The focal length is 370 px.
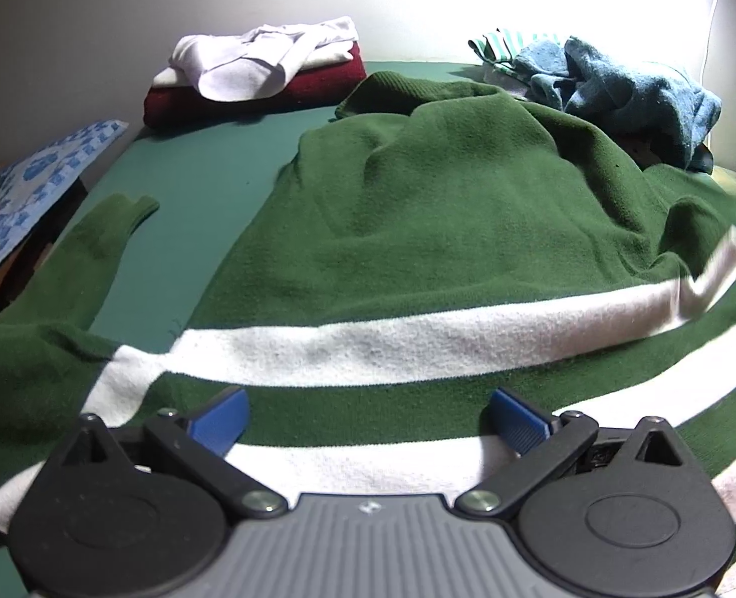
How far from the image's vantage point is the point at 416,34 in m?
0.521

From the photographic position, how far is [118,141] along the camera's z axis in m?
0.575

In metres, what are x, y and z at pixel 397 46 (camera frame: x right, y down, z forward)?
(0.047, -0.429, 0.537)

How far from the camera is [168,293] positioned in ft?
0.670

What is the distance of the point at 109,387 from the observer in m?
0.145

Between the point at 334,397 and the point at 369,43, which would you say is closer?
the point at 334,397

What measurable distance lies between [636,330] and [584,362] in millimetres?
41

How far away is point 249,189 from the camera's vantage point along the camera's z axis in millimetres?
274

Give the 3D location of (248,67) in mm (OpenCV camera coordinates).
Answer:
(-133, -256, 346)

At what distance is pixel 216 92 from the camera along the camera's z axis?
34.1 centimetres

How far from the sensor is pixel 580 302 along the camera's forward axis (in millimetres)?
164

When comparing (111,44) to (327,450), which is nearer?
(327,450)

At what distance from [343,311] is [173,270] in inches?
4.79

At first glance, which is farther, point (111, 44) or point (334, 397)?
point (111, 44)

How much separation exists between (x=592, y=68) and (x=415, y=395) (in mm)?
394

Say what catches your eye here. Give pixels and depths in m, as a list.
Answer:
- green bed (187, 169): 0.306 m

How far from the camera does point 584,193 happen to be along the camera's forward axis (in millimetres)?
259
